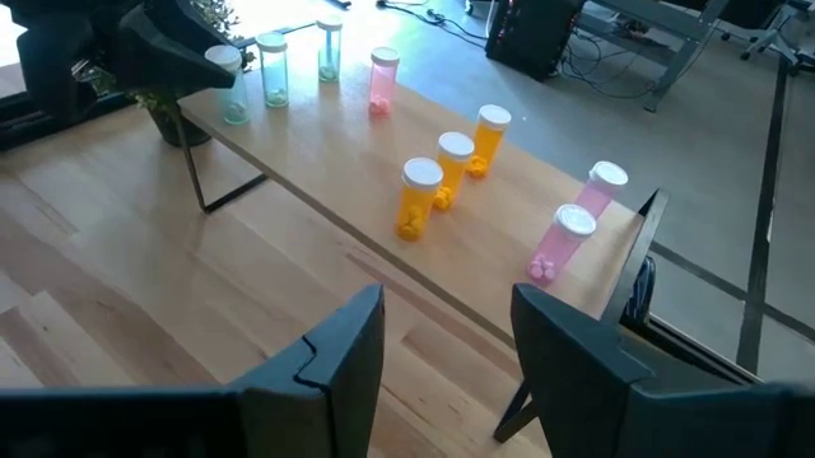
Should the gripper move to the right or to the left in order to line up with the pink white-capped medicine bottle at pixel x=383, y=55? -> Left
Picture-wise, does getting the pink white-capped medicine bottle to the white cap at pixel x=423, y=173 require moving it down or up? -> Down
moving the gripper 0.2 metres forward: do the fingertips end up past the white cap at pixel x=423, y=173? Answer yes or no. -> Yes
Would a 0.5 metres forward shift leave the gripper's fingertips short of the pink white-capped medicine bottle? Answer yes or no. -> No
